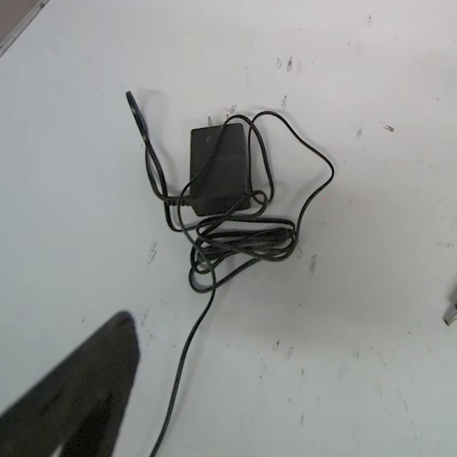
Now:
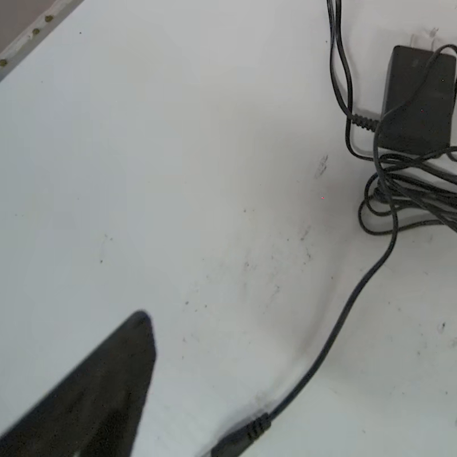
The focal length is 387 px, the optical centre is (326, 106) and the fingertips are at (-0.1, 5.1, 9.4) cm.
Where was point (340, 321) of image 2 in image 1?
[177, 378]
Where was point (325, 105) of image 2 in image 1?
[148, 199]
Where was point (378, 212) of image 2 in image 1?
[203, 271]
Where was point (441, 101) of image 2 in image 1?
[235, 161]
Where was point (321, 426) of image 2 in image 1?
out of view
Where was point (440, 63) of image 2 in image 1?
[228, 132]
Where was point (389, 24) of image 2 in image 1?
[195, 114]
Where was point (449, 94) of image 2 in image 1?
[242, 153]
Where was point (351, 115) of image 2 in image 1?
[166, 199]
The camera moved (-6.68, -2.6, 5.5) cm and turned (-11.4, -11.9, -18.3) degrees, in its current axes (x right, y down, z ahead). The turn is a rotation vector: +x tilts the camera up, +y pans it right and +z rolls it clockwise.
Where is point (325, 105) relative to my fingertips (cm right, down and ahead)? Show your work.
In image 1: (148, 199)
Lens distortion: small
With the camera's turn undone = (148, 199) rotated by (11.4, 11.9, 18.3) degrees = (232, 75)
Disparity in x = 232 − 325 = -93 px
Pixels from centre = 232 − 326 = -94 px
Depth = (focal length × move right − pixels from centre × move ahead) / disparity = (387 × (-6.68) − (-94) × 5.5) / (-93) = (-2585.16 − (-517)) / (-93) = -2068.16 / (-93) = 22.2 cm
Right of the camera = (x − centre x) × depth / focal length = (325 − 326) × 22.2 / 387 = -0.1 cm
Down from the camera = (y − centre y) × depth / focal length = (105 − 106) × 22.2 / 387 = -0.1 cm
Offset = (right, down, depth) − fingertips = (-0.1, -0.1, 22.2) − (-0.1, 5.1, 9.4) = (0.0, -5.2, 12.8) cm
If I closed now, would that point be between the fingertips? no
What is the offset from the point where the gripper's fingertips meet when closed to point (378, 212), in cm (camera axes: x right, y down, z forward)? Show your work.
In image 1: (203, 271)
Lens distortion: small
With the camera's turn undone = (203, 271) rotated by (11.4, 11.9, 18.3) degrees = (261, 152)
Disparity in x = 261 − 378 = -117 px
Pixels from centre = 261 − 326 = -65 px
Depth = (focal length × move right − pixels from centre × move ahead) / disparity = (387 × (-6.68) − (-65) × 5.5) / (-117) = (-2585.16 − (-357.5)) / (-117) = -2227.66 / (-117) = 19.0 cm
Right of the camera ≈ 2.6 cm
Down from the camera ≈ 4.9 cm
Offset = (right, down, depth) − fingertips = (2.6, 4.9, 19.0) − (-0.1, 5.1, 9.4) = (2.7, -0.2, 9.6) cm
If I closed now, would that point be between the fingertips? no
